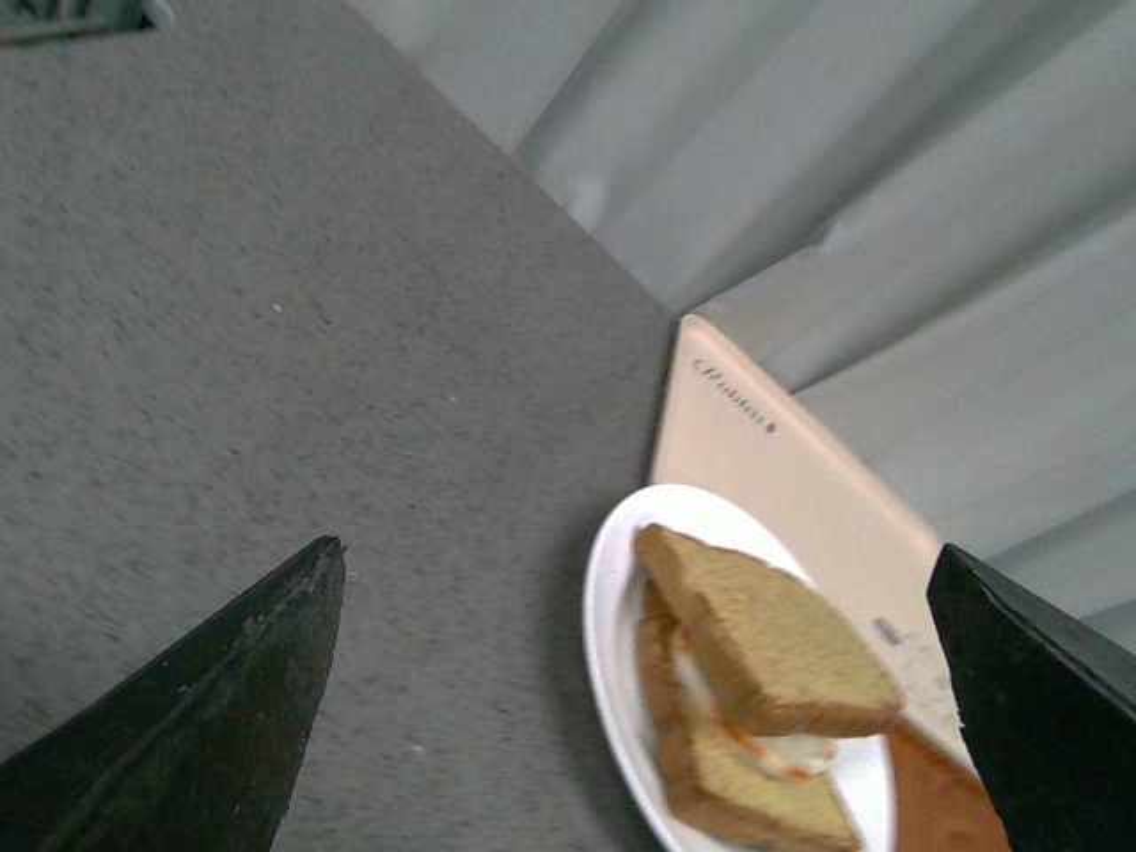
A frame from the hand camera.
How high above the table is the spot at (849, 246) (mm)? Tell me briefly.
It's 147 millimeters up.
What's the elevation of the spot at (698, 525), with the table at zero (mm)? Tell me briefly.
Its height is 26 millimeters.
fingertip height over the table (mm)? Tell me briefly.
The tips are 187 millimeters up.
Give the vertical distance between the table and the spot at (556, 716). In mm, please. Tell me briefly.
Its height is 0 millimeters.
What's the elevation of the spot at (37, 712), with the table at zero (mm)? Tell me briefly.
Its height is 0 millimeters.
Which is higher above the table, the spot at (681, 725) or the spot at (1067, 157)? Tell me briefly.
It's the spot at (1067, 157).
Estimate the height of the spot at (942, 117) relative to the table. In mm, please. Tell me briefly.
It's 247 millimeters up.
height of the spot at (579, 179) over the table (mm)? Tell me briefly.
It's 27 millimeters up.
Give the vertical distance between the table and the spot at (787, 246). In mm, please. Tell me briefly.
It's 109 millimeters up.
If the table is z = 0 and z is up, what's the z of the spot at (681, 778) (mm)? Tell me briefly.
It's 33 millimeters up.
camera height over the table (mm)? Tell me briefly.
It's 249 millimeters up.
